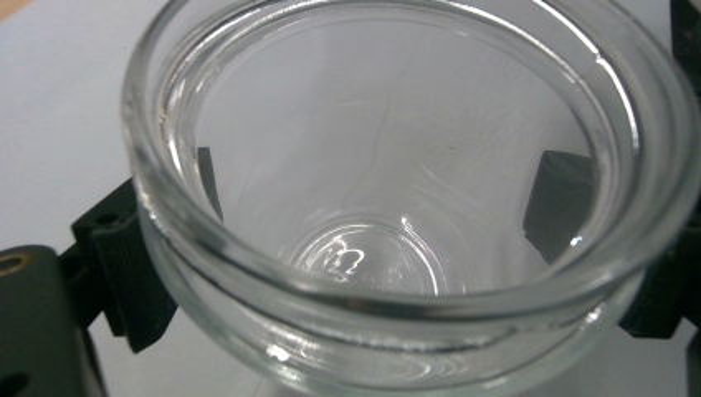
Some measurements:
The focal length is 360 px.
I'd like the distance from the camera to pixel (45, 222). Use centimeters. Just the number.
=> 19.5
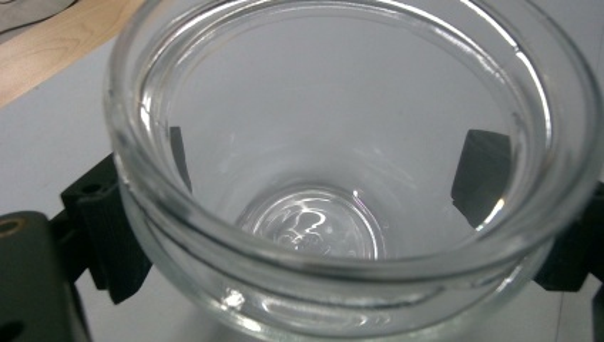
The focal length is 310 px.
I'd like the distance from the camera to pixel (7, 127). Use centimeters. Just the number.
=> 17.3
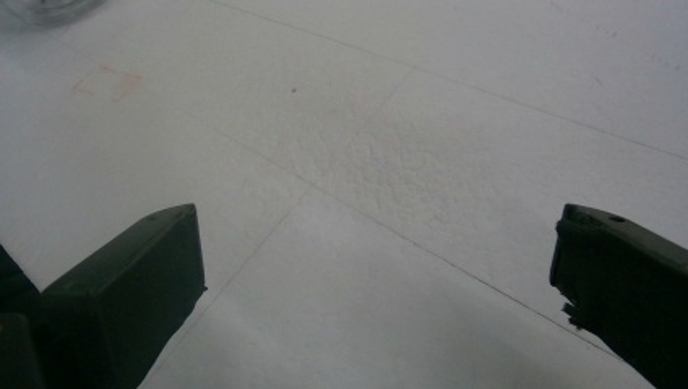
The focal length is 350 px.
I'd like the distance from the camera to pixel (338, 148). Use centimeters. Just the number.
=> 17.8
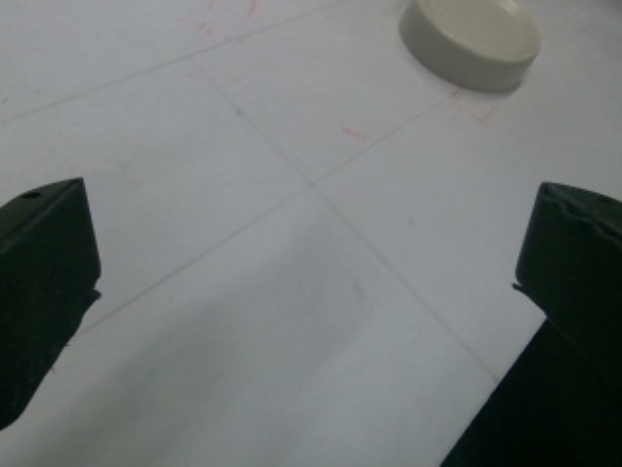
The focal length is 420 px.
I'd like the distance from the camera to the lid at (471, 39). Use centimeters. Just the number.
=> 24.4
